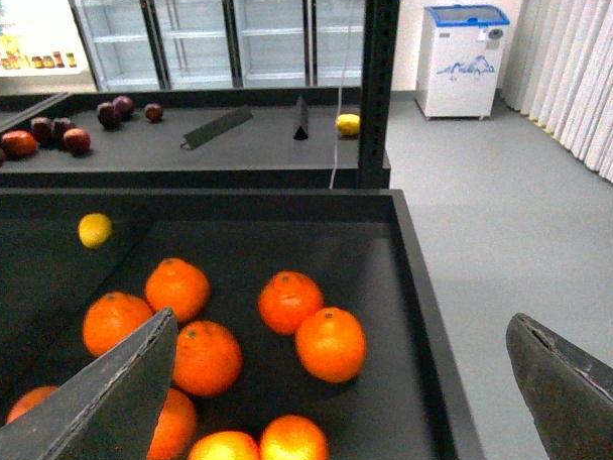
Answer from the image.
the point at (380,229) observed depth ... 34.0 inches.
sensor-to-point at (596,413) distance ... 2.8 inches.
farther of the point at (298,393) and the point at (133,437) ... The point at (298,393).
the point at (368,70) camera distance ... 29.2 inches.
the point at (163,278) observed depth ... 24.5 inches.
